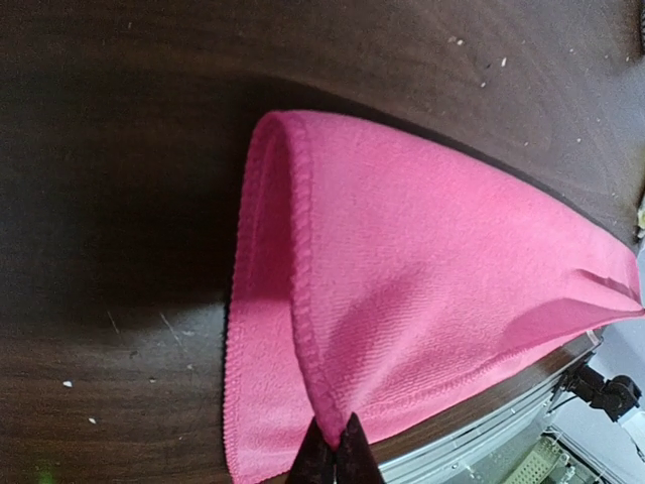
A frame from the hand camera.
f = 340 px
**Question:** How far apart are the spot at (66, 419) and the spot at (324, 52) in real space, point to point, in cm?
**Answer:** That's roughly 17.0 cm.

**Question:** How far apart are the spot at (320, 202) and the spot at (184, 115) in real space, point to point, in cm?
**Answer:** That's roughly 4.8 cm.

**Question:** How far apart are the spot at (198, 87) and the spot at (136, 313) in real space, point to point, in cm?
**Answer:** That's roughly 7.5 cm.

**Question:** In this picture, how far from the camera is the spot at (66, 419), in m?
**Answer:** Maybe 0.098 m.

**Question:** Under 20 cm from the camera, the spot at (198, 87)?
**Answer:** Yes

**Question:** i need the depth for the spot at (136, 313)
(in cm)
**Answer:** Roughly 10.0 cm.

